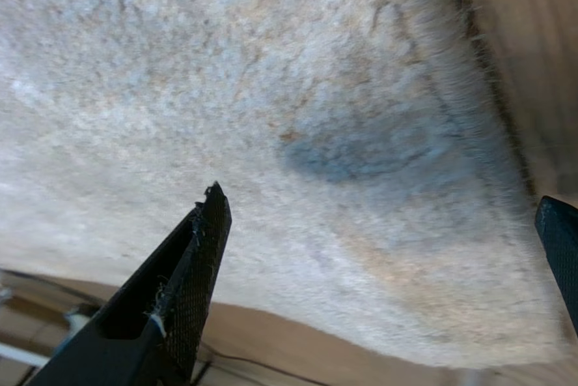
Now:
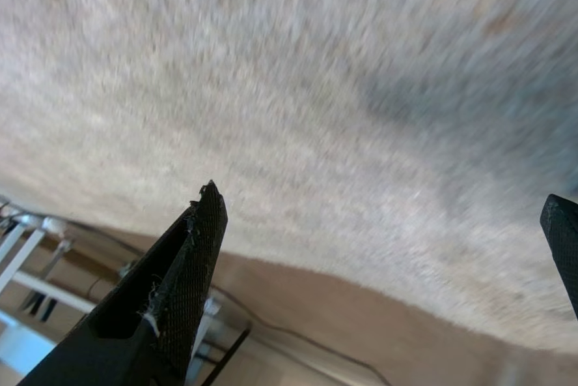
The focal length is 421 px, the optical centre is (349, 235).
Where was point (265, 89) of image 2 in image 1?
[144, 167]
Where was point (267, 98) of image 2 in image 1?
[149, 173]
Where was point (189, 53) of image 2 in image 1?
[71, 140]
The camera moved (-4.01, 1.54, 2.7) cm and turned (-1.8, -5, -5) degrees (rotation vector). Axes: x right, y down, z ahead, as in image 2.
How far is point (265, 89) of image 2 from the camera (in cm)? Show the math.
Match in image 1: (144, 167)
Lens distortion: small
With the camera's turn undone = (144, 167) rotated by (1.8, 5, 5) degrees = (194, 141)
Disparity in x = 194 − 265 = -71 px
Pixels from centre = 194 − 349 = -155 px
Depth = (focal length × move right − pixels from centre × move ahead) / disparity = (421 × (-4.01) − (-155) × 2.7) / (-71) = (-1688.21 − (-418.5)) / (-71) = -1269.71 / (-71) = 17.9 cm
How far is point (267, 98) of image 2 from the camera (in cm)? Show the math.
Match in image 1: (149, 173)
Lens distortion: small
With the camera's turn undone = (149, 173) rotated by (1.8, 5, 5) degrees = (198, 147)
Disparity in x = 198 − 267 = -69 px
Pixels from centre = 198 − 349 = -151 px
Depth = (focal length × move right − pixels from centre × move ahead) / disparity = (421 × (-4.01) − (-151) × 2.7) / (-69) = (-1688.21 − (-407.7)) / (-69) = -1280.51 / (-69) = 18.6 cm
